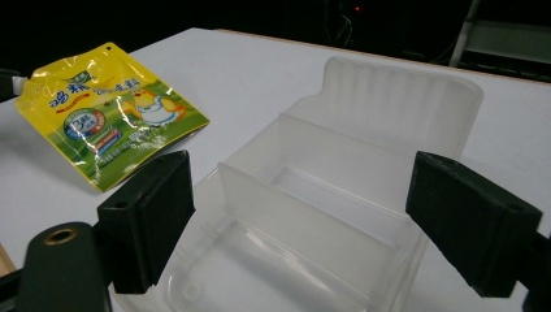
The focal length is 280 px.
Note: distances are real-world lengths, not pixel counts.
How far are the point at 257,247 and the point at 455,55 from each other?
159.1 centimetres

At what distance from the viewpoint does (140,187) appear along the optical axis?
74 millimetres

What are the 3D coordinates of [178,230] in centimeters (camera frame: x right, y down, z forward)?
(-3.0, 2.3, 8.9)

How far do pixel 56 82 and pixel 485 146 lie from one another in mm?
482

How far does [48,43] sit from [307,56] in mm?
792

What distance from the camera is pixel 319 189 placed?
0.832 feet

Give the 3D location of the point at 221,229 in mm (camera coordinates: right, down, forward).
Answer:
(-43, 59, 228)

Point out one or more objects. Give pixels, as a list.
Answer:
- clear plastic divided tray [363,195]

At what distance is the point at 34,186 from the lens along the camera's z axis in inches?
11.55

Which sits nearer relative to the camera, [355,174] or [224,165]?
[224,165]

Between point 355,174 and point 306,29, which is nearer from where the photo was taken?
point 355,174

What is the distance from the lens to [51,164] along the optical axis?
32.0 centimetres

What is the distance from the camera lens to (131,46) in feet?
3.237

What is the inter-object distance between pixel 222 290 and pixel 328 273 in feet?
0.240

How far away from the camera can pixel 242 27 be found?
1.334 m

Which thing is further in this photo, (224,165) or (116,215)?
(224,165)

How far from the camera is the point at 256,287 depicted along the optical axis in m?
0.192

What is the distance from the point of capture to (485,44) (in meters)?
1.299
